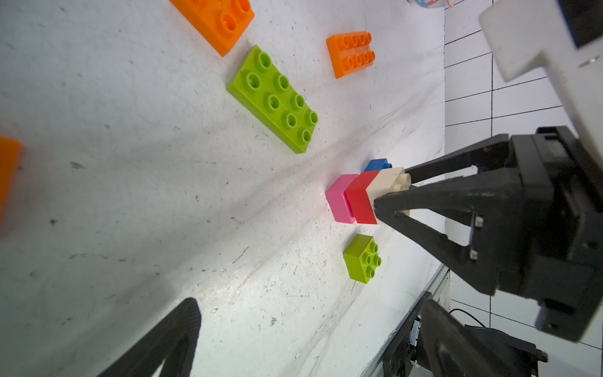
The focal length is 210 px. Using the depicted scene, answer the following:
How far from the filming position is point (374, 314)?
0.262 metres

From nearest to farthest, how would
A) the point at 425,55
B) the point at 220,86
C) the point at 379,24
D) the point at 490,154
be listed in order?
the point at 220,86, the point at 490,154, the point at 379,24, the point at 425,55

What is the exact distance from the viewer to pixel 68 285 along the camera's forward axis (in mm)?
79

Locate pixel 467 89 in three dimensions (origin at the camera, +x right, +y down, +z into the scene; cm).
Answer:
(38.4, -23.3, 52.3)

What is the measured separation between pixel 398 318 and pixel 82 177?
0.373 metres

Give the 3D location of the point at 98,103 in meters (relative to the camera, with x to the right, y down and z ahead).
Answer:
(-0.085, -0.032, 0.084)

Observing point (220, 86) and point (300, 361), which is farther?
point (300, 361)

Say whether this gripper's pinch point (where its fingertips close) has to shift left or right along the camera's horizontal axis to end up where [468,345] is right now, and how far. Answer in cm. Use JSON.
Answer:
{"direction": "right", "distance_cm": 5.1}

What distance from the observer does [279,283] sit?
5.97 inches

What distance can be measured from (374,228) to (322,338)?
12.4cm

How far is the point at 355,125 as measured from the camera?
0.732 feet

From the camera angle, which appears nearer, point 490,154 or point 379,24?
point 490,154

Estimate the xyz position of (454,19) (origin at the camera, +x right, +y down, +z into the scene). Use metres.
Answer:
(0.358, -0.401, 0.533)

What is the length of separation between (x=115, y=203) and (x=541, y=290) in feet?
0.647

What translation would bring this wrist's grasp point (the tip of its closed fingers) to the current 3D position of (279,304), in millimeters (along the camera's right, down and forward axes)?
(-23, 27, 57)

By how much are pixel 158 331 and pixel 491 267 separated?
0.155 meters

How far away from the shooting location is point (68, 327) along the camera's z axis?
0.079 meters

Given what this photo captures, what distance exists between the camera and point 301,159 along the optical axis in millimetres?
166

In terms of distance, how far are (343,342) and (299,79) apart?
0.233 metres

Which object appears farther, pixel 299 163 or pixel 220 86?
pixel 299 163

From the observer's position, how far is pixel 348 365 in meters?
0.219

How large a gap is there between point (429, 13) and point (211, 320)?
55.9cm

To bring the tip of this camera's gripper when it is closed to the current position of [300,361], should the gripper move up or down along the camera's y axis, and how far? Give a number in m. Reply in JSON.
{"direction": "down", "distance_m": 0.078}

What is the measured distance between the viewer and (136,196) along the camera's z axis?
0.093 m

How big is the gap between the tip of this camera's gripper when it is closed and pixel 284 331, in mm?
79

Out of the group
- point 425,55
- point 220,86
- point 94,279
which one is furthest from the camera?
point 425,55

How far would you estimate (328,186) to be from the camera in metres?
0.191
